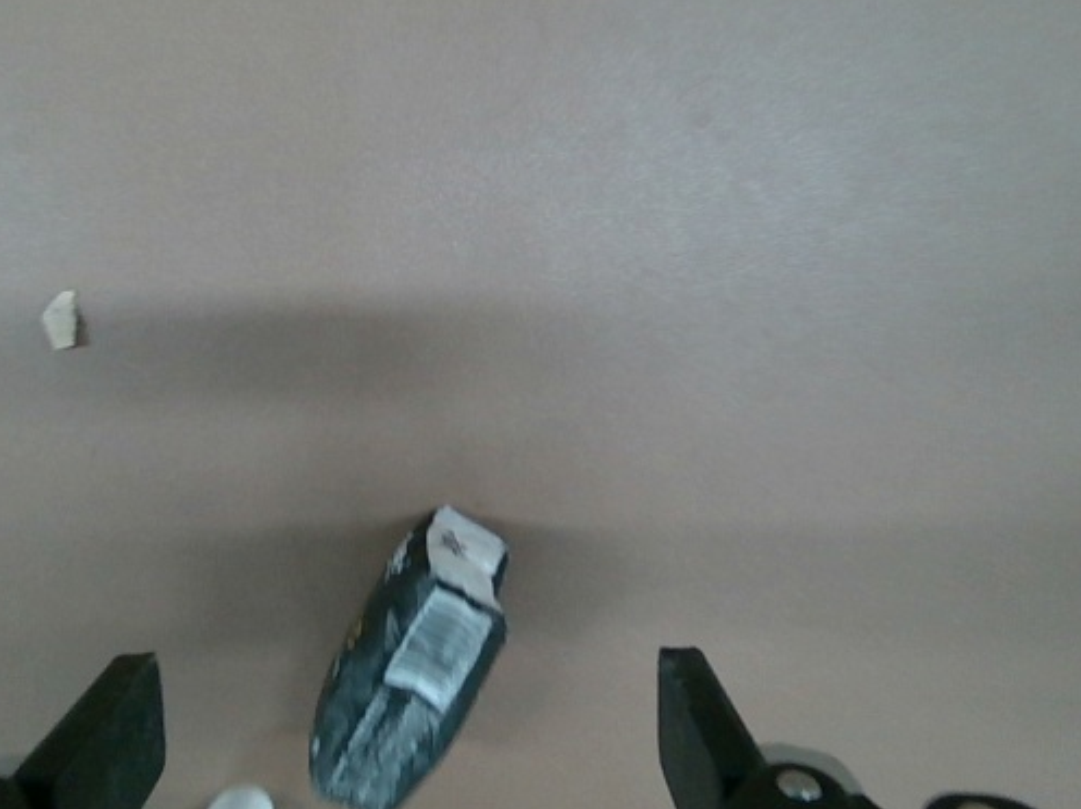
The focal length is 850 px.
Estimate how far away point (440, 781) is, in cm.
27.4
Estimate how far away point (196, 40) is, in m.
0.248
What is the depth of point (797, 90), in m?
0.241
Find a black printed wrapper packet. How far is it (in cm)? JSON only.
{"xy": [425, 640], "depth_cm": 20.9}
